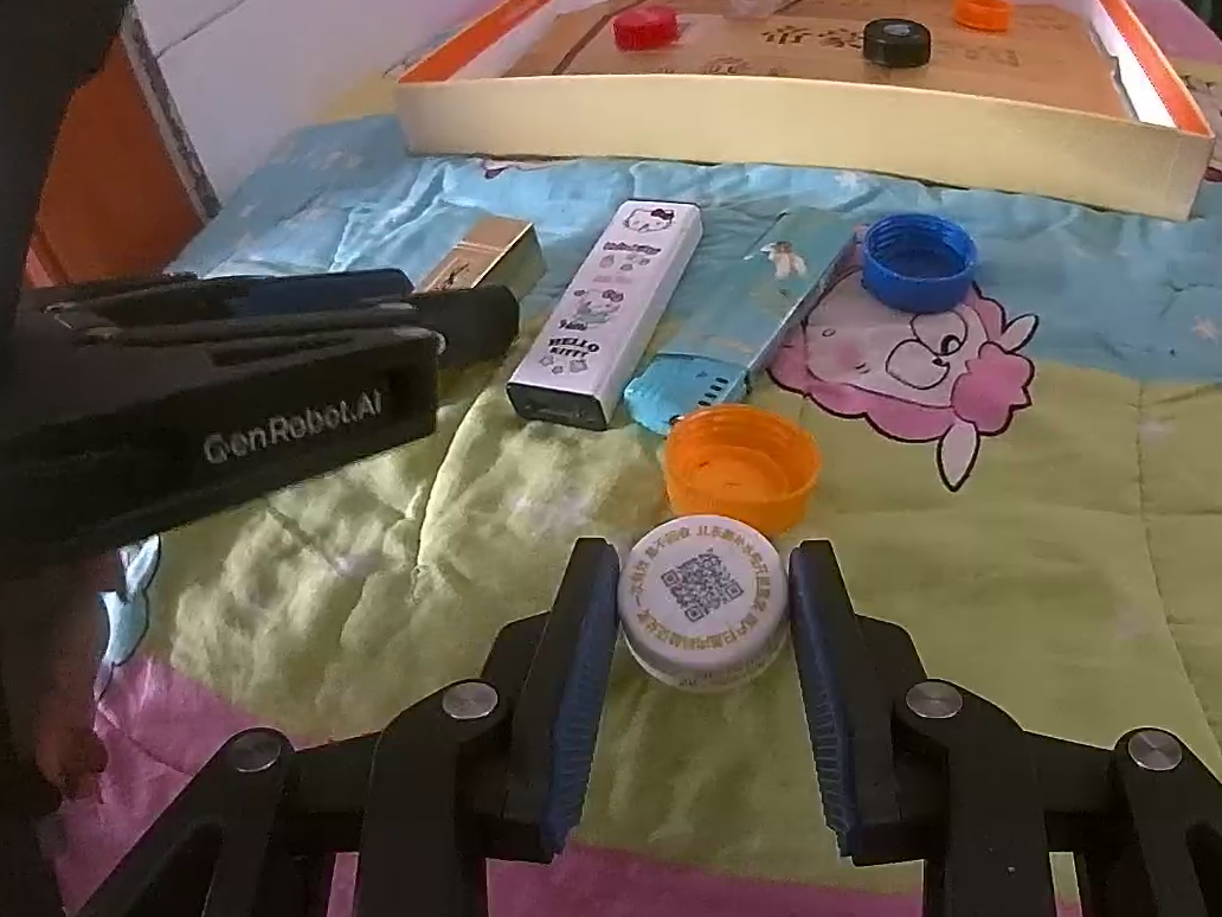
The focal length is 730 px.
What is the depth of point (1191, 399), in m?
0.155
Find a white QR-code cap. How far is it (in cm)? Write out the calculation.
Location: (706, 588)
Endpoints: (703, 515), (703, 690)
Size in the image = 690 - 515 = 175 px
Real size ~ 3.0 cm
Depth = focal length * real size / size in the image = 730 * 3.0 / 175 = 12.5 cm
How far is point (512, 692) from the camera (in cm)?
8.1
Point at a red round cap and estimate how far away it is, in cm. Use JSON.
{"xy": [640, 26], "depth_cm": 30.8}
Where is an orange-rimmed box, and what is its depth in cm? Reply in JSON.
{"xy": [462, 102], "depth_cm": 24.8}
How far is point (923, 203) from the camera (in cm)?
21.6
